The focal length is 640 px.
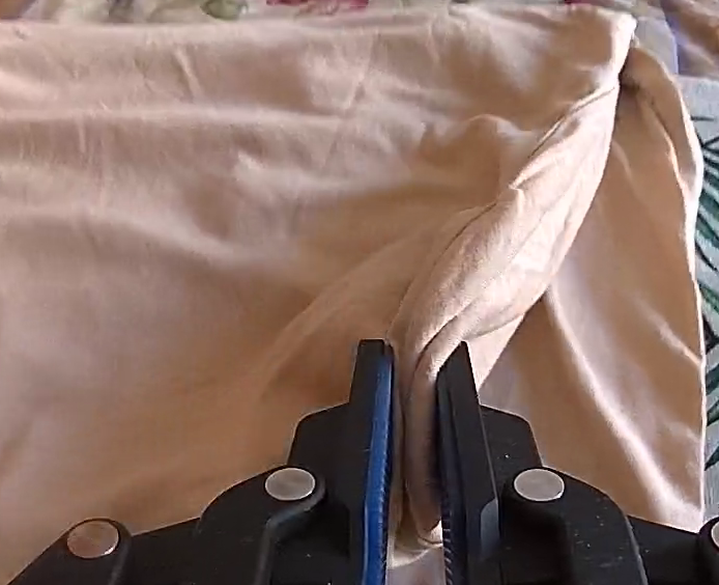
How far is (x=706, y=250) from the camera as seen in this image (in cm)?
26.2

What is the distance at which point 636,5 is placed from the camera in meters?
0.848

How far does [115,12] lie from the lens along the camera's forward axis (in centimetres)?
90.4

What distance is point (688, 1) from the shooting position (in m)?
0.841

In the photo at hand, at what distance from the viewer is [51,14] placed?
2.876ft

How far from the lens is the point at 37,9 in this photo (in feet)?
2.890

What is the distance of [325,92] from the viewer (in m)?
0.312

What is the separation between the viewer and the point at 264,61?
0.328 metres
